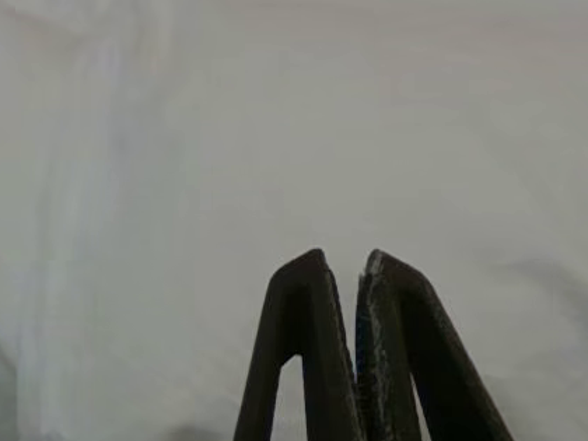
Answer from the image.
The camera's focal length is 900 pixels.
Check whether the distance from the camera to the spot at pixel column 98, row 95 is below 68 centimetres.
yes
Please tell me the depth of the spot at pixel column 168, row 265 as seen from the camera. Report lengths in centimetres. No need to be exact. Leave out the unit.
41
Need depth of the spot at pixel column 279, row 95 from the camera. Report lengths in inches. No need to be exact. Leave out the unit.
17
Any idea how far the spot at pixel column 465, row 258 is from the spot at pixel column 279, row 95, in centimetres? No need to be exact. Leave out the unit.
12
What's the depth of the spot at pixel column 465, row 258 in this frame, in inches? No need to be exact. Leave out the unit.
15
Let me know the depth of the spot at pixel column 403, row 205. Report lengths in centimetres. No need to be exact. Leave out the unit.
40
